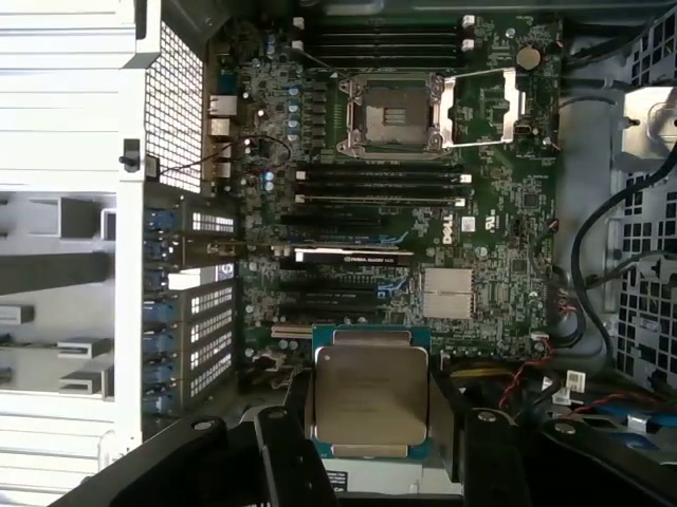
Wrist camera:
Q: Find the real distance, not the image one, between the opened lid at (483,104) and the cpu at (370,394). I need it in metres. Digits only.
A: 0.308
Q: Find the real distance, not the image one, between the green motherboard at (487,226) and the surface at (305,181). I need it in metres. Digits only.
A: 0.168
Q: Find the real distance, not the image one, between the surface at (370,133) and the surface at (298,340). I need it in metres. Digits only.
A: 0.200
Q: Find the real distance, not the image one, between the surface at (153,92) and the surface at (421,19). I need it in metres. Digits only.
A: 0.244
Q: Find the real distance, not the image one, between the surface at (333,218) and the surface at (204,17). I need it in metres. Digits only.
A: 0.188
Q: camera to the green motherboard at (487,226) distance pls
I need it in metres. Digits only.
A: 0.375
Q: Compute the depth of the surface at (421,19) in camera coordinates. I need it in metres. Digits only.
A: 0.371
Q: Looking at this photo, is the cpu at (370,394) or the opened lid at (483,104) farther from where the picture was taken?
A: opened lid
